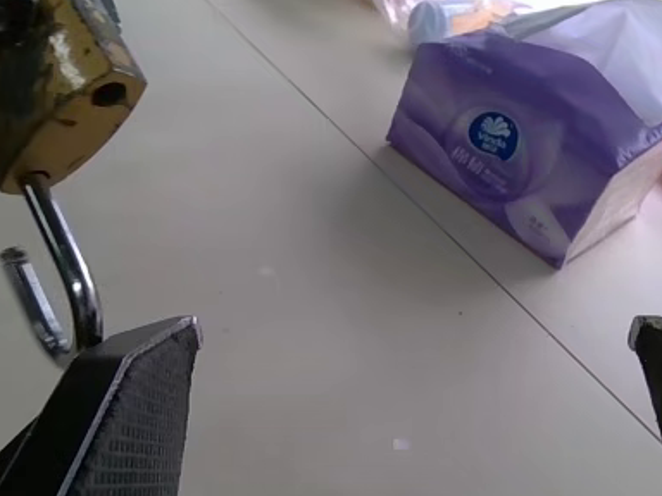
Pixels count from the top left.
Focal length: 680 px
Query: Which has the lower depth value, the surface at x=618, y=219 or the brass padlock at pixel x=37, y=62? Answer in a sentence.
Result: Between the brass padlock at pixel x=37, y=62 and the surface at x=618, y=219, the nearer to the camera turns out to be the brass padlock at pixel x=37, y=62.
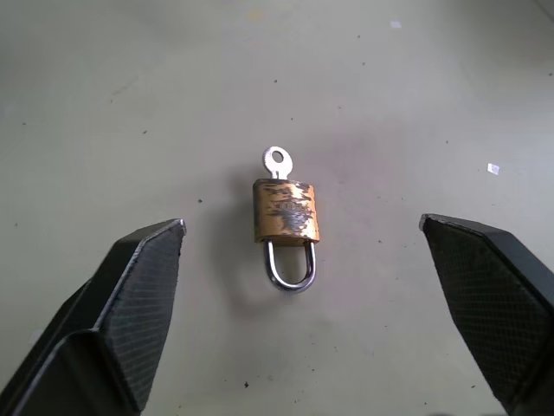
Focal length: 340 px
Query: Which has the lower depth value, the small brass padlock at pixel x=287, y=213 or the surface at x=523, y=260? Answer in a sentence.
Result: Between the surface at x=523, y=260 and the small brass padlock at pixel x=287, y=213, the nearer to the camera turns out to be the surface at x=523, y=260.
